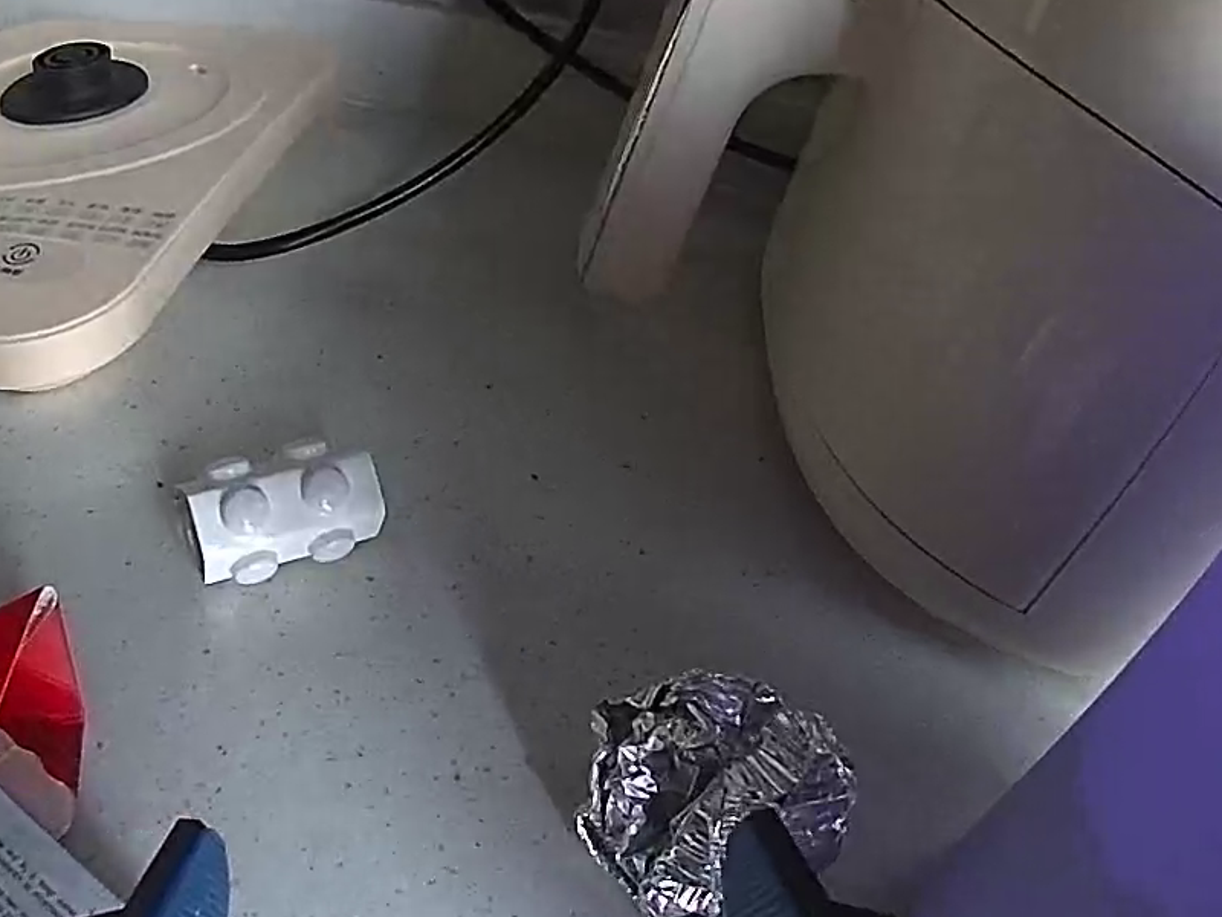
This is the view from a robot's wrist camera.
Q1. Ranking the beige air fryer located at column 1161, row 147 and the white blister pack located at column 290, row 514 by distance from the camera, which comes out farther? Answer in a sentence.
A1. In terms of distance to the camera, between the beige air fryer located at column 1161, row 147 and the white blister pack located at column 290, row 514 the larger belongs to the white blister pack.

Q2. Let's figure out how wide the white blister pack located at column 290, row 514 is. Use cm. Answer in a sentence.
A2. The white blister pack located at column 290, row 514 is roughly 2.3 centimeters across.

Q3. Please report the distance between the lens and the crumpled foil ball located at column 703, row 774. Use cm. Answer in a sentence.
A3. The range from the camera to the crumpled foil ball located at column 703, row 774 is 15.6 centimeters.

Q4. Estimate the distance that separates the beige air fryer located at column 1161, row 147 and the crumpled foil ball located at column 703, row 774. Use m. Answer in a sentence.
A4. The straight-line distance between the beige air fryer located at column 1161, row 147 and the crumpled foil ball located at column 703, row 774 is 0.144 meters.

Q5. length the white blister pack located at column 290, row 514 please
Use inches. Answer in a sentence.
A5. Judging from the image, the white blister pack located at column 290, row 514 is about 1.7 inches long.

